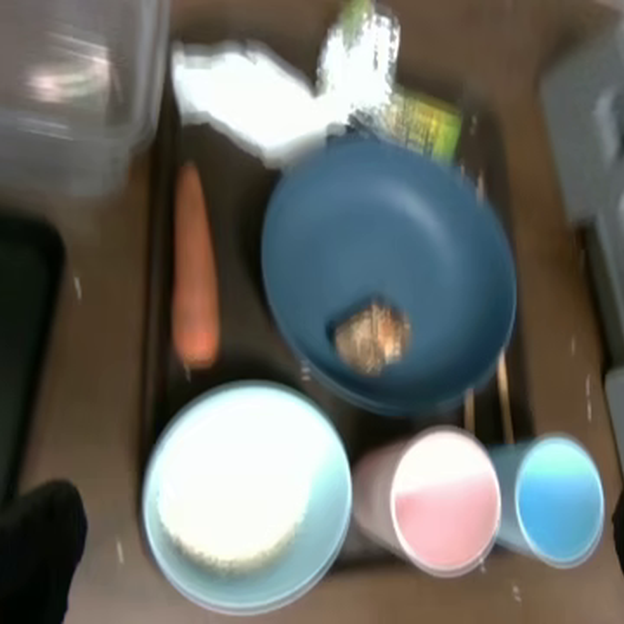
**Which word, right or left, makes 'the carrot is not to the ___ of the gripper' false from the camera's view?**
left

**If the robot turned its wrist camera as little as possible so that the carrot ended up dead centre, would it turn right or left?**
left

